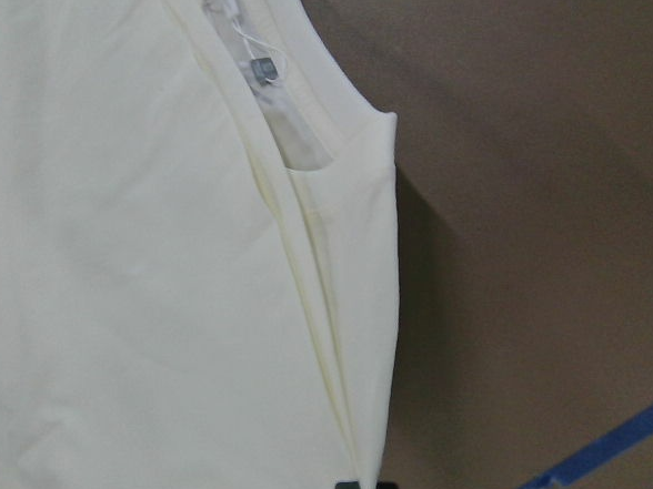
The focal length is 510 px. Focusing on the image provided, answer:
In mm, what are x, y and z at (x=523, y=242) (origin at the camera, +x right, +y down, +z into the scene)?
(92, -1, 242)

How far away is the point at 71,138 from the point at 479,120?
23.9 centimetres

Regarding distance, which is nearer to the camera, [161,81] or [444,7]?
[444,7]

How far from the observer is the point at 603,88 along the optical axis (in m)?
0.231

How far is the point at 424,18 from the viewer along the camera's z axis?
0.827 feet

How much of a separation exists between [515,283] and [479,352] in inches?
1.48

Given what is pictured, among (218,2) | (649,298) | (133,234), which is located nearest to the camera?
(649,298)

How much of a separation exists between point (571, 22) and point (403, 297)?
15.0 cm

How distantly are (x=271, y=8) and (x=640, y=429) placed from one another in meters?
0.272

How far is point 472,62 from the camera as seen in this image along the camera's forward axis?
246 mm

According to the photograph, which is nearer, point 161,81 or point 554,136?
point 554,136

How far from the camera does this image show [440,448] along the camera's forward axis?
0.256 meters

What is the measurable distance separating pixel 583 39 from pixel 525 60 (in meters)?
0.026

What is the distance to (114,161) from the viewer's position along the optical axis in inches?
11.94

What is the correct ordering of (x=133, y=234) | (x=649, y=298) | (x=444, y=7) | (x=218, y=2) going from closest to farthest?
1. (x=649, y=298)
2. (x=444, y=7)
3. (x=218, y=2)
4. (x=133, y=234)

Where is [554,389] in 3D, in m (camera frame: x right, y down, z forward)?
(0.106, 0.067, 0.240)

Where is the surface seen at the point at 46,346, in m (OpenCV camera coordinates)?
(-0.175, 0.064, 0.321)

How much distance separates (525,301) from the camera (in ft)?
0.794

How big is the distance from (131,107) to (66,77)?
0.052 metres

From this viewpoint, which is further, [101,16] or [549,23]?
[101,16]

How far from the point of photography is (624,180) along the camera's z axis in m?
0.230

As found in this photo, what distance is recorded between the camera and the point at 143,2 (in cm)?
29.3

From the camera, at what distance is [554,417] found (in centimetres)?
24.0
